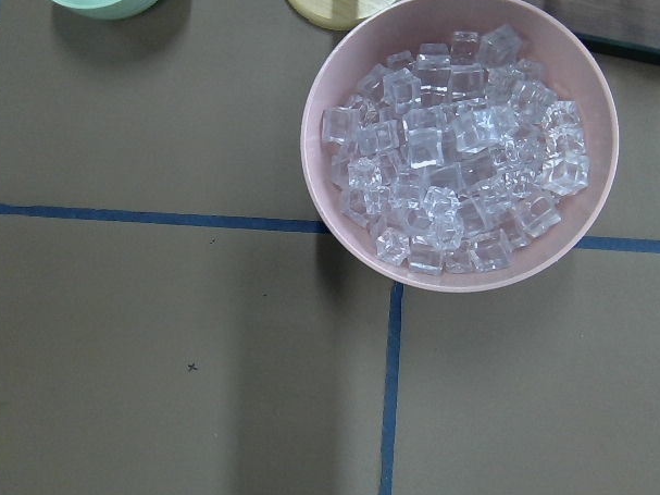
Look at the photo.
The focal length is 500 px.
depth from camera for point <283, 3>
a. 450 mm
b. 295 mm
a. 450 mm
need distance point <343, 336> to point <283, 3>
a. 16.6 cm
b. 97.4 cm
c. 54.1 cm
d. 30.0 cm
d. 30.0 cm
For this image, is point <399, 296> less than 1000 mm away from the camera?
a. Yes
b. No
a. Yes
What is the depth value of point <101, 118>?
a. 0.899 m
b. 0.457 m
b. 0.457 m
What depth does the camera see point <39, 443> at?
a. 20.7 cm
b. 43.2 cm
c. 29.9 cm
b. 43.2 cm
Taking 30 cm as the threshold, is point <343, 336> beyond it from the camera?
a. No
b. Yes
b. Yes
